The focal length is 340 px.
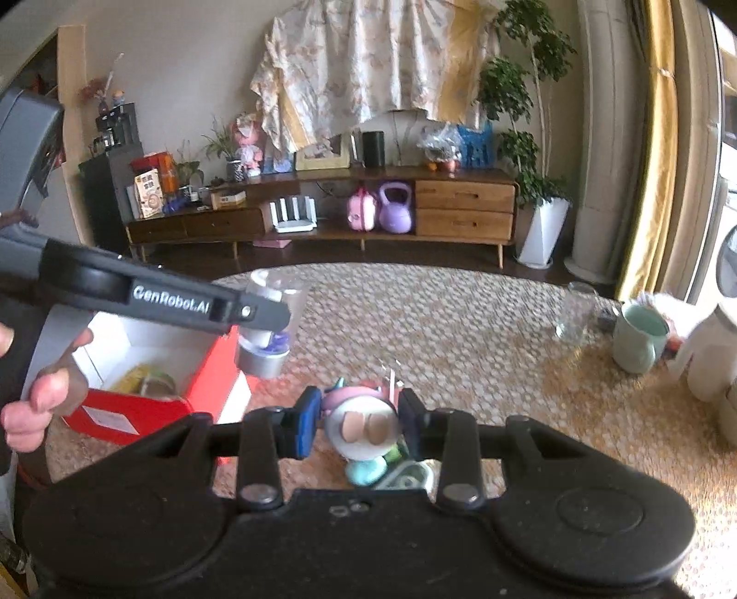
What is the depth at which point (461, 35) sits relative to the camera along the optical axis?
4.176 ft

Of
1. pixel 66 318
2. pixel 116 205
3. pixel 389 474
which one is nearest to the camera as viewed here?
pixel 66 318

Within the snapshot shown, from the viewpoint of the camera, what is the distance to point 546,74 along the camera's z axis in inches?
47.22

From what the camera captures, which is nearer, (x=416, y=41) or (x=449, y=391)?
(x=449, y=391)

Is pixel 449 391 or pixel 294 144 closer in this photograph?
pixel 449 391

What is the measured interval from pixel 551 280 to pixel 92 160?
3056 mm

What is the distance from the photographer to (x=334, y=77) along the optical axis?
152.6 cm

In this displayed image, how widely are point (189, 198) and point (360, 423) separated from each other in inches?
93.60

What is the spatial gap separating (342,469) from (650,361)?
394mm

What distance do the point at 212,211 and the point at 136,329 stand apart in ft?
5.131

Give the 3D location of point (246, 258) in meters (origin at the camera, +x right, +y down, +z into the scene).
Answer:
(-0.701, -0.343, 2.010)

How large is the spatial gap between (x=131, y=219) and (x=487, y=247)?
2400 mm

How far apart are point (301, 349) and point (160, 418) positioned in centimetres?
23.4

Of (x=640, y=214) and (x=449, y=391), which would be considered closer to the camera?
(x=449, y=391)

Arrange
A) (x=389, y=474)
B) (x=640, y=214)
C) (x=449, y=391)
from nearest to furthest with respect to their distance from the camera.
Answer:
(x=389, y=474) < (x=449, y=391) < (x=640, y=214)

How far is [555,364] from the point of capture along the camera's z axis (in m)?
0.414

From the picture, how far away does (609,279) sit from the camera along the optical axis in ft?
4.695

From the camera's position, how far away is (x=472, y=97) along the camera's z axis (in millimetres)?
1407

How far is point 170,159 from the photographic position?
196.0 cm

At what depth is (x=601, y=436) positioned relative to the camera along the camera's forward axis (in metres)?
0.305

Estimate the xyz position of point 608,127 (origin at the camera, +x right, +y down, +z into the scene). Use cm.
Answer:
(115.7, -87.5, 112.2)

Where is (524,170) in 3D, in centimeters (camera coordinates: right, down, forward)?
(83.2, -73.5, 150.3)

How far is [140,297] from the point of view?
0.102m
